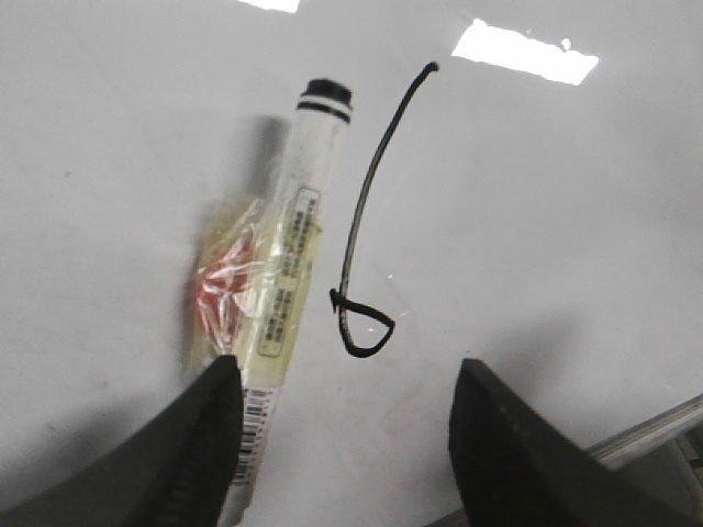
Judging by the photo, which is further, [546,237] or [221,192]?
[546,237]

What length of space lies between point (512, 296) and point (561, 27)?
119mm

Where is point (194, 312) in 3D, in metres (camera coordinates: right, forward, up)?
(-0.044, 0.151, -0.020)

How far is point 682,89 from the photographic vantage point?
1.031 feet

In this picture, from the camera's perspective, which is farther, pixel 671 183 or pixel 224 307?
pixel 671 183

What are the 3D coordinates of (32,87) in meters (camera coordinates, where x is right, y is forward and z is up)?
(-0.071, 0.122, 0.034)

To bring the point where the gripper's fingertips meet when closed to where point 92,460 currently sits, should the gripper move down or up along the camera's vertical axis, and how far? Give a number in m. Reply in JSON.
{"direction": "down", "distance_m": 0.023}

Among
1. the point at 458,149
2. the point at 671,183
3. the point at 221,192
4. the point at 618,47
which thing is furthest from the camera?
the point at 671,183

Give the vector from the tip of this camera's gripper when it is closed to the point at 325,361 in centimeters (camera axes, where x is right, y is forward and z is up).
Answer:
(-0.8, 6.3, -0.7)

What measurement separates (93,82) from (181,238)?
1.71 inches

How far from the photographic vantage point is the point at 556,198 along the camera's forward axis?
9.82 inches

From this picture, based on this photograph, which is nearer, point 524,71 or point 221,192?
point 221,192

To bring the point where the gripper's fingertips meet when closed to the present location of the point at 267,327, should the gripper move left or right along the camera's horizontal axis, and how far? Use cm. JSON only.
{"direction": "left", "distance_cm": 2.1}

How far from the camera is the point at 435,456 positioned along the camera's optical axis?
0.709 feet

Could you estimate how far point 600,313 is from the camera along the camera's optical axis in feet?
0.94

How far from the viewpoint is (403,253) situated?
19.5 cm

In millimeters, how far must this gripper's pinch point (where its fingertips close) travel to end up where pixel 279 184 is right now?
60

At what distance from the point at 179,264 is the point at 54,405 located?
1.76 inches

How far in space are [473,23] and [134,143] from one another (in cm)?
13.2

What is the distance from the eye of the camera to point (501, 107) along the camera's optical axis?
21.9 centimetres

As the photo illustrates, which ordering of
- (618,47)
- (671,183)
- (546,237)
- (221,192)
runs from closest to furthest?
(221,192), (546,237), (618,47), (671,183)

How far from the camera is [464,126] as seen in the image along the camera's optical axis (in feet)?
0.68

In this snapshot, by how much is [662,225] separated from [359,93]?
0.760 ft

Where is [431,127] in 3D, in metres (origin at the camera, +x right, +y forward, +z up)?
(0.029, 0.196, 0.041)

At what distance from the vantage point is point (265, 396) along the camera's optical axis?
141 mm

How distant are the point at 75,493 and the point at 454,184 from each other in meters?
0.17

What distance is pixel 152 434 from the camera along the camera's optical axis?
3.21 inches
